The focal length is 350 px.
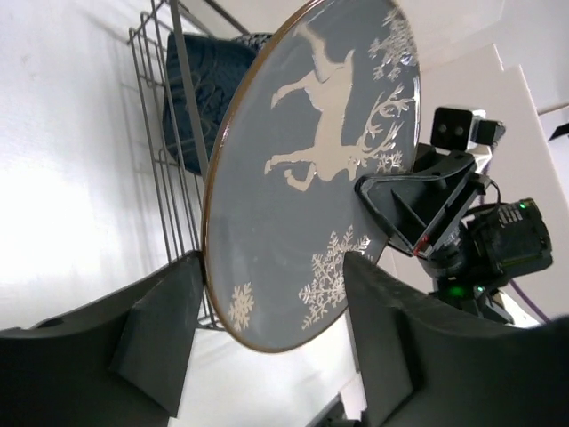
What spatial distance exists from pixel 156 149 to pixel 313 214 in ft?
1.005

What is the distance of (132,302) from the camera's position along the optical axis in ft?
0.290

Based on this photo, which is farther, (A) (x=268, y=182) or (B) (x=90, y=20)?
(B) (x=90, y=20)

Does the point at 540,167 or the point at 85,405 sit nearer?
the point at 85,405

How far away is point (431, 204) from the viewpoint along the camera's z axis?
29.1cm

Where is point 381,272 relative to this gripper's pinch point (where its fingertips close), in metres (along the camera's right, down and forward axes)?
(0.037, 0.001, -0.037)

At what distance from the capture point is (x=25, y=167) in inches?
11.51

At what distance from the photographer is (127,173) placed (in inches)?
15.32

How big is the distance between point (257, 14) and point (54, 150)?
1.574ft

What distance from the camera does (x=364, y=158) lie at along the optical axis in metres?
0.232

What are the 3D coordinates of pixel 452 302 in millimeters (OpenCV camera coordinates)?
(176, 89, 366)

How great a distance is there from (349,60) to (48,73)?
31.2cm

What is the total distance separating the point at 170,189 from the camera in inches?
17.35

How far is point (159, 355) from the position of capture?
9.6 centimetres

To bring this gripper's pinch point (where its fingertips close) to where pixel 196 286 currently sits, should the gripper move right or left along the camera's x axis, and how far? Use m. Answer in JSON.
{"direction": "left", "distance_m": 0.029}

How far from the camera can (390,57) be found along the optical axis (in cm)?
20.1

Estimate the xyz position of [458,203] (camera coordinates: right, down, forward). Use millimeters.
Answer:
(149, -13, 300)

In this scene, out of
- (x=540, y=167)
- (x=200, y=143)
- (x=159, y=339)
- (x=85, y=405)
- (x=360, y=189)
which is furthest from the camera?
(x=540, y=167)

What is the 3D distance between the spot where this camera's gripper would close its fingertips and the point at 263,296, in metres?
0.046

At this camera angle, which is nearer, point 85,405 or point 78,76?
point 85,405

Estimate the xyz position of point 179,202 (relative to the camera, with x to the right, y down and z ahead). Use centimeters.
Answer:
(-14.0, -2.1, 45.1)

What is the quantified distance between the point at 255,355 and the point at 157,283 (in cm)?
45.5

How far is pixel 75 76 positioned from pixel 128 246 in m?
0.185

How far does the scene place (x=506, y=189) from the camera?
31.47 inches

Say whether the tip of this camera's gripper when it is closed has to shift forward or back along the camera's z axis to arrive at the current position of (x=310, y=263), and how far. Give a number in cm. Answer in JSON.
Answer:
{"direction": "forward", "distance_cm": 6.9}

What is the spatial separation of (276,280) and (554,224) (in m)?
0.806

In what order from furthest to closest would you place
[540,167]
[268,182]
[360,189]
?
[540,167], [360,189], [268,182]
